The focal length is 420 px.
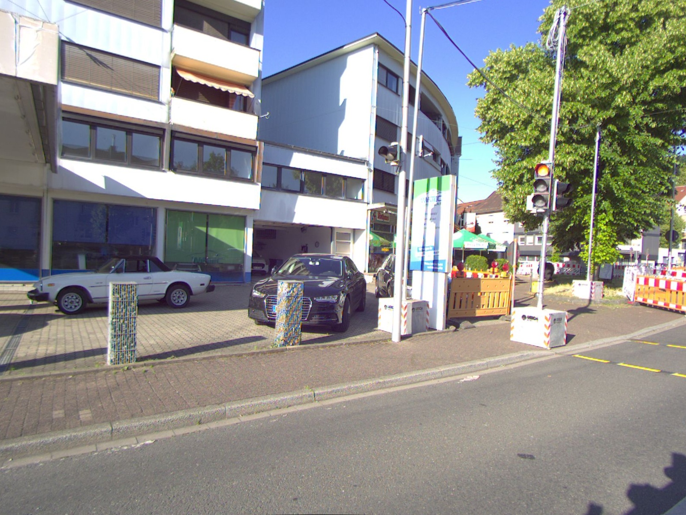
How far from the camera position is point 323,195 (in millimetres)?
20224

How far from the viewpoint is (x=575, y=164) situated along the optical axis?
16047 millimetres

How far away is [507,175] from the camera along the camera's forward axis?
1742 cm

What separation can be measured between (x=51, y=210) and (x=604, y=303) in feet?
62.5

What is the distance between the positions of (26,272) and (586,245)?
20623 millimetres

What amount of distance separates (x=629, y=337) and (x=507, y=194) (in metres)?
8.82

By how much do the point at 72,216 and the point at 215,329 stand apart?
10.3 meters

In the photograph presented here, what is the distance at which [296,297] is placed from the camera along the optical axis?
7.45 m

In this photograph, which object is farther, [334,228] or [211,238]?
[334,228]

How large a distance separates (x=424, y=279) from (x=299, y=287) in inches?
118

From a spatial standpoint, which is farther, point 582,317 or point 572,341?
point 582,317

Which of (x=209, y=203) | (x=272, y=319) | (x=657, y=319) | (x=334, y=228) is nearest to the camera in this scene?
(x=272, y=319)

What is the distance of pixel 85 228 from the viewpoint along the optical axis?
47.9ft

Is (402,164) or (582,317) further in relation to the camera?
(582,317)

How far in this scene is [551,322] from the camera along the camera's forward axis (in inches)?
314

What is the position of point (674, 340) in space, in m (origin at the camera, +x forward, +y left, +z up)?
(8.78, -6.60, -1.60)

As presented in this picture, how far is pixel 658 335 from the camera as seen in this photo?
939cm

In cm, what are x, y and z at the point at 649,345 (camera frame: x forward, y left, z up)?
(830, -580, -160)

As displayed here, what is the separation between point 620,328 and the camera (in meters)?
10.3

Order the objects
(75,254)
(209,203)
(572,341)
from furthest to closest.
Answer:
(209,203) → (75,254) → (572,341)

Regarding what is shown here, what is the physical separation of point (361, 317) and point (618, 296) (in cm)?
1156

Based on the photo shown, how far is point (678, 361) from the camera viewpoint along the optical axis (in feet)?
22.8

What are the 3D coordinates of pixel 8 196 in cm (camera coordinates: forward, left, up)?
(1334, 1100, 193)
